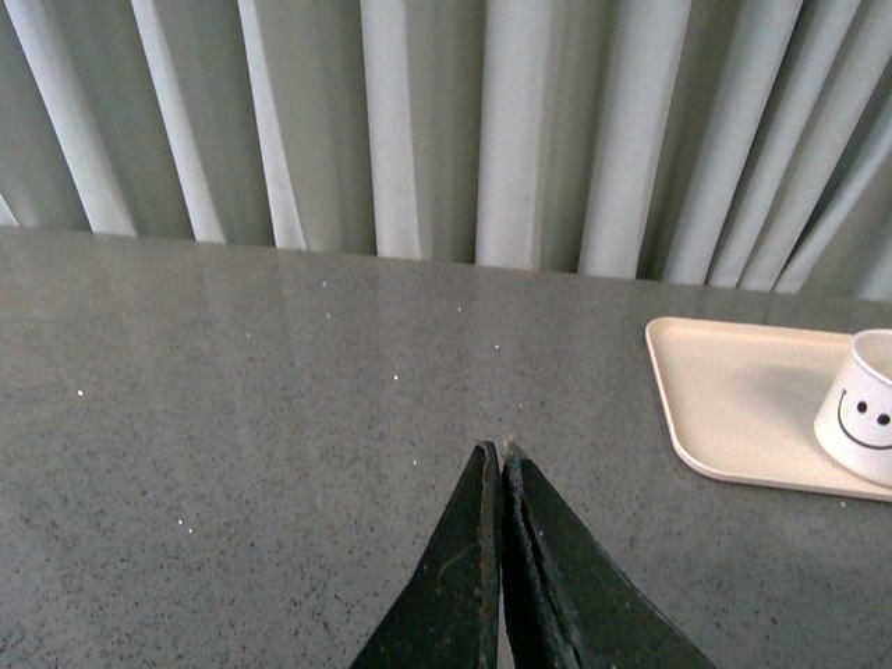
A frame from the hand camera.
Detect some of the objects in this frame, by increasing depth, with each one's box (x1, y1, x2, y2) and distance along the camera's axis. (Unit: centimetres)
white smiley face cup: [814, 330, 892, 486]; 40.0 cm
beige tray: [647, 318, 892, 502]; 48.0 cm

